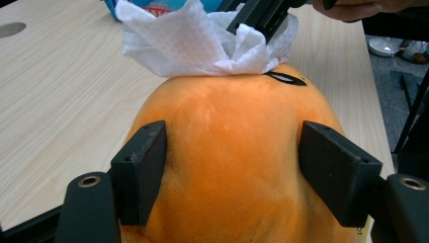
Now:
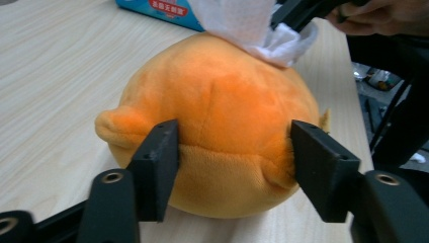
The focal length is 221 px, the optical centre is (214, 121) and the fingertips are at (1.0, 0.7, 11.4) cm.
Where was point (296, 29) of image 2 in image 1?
[268, 26]
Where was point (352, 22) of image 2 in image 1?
[345, 6]
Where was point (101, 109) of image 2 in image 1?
[97, 129]
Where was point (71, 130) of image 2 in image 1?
[67, 153]
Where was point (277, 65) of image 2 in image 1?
[250, 73]
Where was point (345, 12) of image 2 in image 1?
out of view
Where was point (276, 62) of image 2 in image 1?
[245, 72]
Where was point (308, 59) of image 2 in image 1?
[314, 46]
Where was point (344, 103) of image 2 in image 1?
[357, 92]
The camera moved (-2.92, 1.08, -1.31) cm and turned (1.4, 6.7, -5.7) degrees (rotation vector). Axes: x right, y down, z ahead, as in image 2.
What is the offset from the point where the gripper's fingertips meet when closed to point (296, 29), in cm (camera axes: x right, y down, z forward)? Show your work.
Same point in image 1: (268, 26)
Lens distortion: small
Corrected for the turn = (268, 26) rotated by (-1.4, -6.7, 5.7) degrees = (249, 39)
Parallax in x = 249 - 296 = -47 px
Pixels from centre = 249 - 214 = 35 px
Depth = (focal length * move right - pixels from centre * move ahead) / parallax = (221 * (-2.92) - 35 * (-1.31)) / (-47) = (-645.32 - (-45.85)) / (-47) = -599.47 / (-47) = 12.8 cm
Right of the camera = (x - centre x) * depth / focal length = (296 - 214) * 12.8 / 221 = 4.7 cm
Down from the camera = (y - centre y) * depth / focal length = (29 - 121) * 12.8 / 221 = -5.3 cm
Offset = (right, down, depth) - fingertips = (4.7, -5.3, 12.8) - (1.0, 0.7, 11.4) = (3.7, -6.0, 1.4) cm
Would closing now pinch that exact spot? no
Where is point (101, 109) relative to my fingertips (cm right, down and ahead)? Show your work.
Same point in image 1: (97, 129)
Lens distortion: small
Corrected for the turn = (97, 129) rotated by (-1.4, -6.7, 5.7) degrees = (61, 121)
Parallax in x = 61 - 101 = -40 px
Pixels from centre = 61 - 214 = -153 px
Depth = (focal length * move right - pixels from centre * move ahead) / parallax = (221 * (-2.92) - (-153) * (-1.31)) / (-40) = (-645.32 - 200.43) / (-40) = -845.75 / (-40) = 21.1 cm
Right of the camera = (x - centre x) * depth / focal length = (101 - 214) * 21.1 / 221 = -10.8 cm
Down from the camera = (y - centre y) * depth / focal length = (109 - 121) * 21.1 / 221 = -1.1 cm
Offset = (right, down, depth) - fingertips = (-10.8, -1.1, 21.1) - (1.0, 0.7, 11.4) = (-11.8, -1.8, 9.7) cm
Would closing now pinch that exact spot? no
